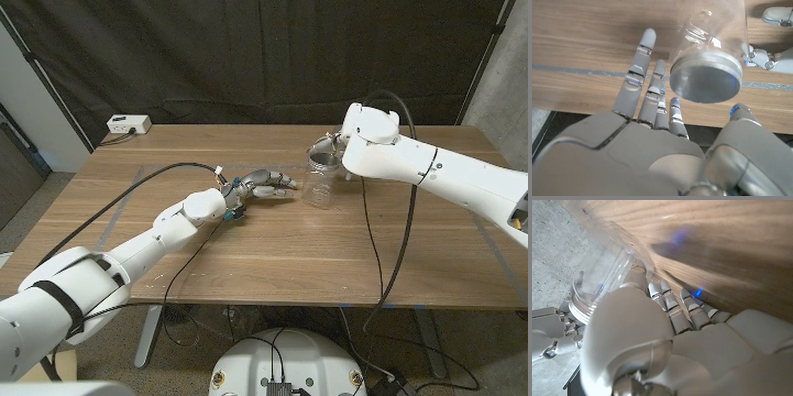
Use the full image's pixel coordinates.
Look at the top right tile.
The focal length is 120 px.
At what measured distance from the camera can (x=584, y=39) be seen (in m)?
0.22

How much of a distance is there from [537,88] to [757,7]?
0.52 metres

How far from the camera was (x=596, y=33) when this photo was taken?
0.704 feet

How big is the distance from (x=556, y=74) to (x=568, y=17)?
0.524 feet

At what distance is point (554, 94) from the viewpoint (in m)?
0.36

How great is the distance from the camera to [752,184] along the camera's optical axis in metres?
0.04

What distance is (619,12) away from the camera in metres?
0.19

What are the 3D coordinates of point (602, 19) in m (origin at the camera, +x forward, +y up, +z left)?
(0.198, 0.115, 0.094)

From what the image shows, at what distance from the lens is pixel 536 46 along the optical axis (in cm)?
24.8

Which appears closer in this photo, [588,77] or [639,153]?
[639,153]

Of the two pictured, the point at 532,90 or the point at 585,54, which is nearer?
the point at 585,54

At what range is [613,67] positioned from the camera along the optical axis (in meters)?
0.27

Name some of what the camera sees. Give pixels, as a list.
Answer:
- lid (705,75)

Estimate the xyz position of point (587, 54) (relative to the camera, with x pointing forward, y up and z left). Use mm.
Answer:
(246, 80, 148)

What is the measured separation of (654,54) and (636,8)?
0.07 m

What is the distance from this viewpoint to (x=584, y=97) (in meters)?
0.36

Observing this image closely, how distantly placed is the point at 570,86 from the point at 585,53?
132 mm

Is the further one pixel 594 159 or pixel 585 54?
pixel 585 54
